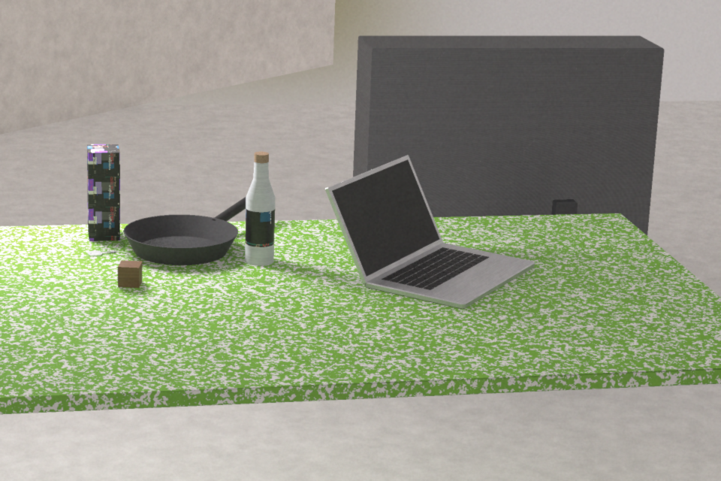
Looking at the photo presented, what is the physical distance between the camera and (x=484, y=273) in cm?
350.6

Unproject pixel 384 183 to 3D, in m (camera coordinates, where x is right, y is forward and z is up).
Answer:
(0.049, 3.581, 0.120)

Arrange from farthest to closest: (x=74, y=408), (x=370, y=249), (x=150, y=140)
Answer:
(x=150, y=140) > (x=370, y=249) > (x=74, y=408)

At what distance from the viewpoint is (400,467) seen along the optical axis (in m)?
4.362

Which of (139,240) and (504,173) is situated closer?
(139,240)

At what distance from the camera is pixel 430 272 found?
11.465ft

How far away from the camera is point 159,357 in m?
3.023

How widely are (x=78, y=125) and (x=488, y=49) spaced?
324.8 cm

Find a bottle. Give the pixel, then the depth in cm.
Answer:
[260,215], 350.4 cm

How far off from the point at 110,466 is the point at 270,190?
1.129 metres

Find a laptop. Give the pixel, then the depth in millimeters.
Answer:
(411, 241), 3600 millimeters

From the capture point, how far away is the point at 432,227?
3.680 metres

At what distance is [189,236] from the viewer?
12.127 ft

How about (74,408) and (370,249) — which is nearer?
(74,408)

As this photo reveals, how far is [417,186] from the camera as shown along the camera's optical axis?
3.681 m

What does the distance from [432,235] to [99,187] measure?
0.713 meters

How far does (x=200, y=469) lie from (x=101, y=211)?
93.4cm

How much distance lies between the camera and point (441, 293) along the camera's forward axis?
337.4 centimetres

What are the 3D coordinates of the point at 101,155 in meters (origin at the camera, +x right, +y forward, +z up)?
(-0.543, 3.600, 0.179)
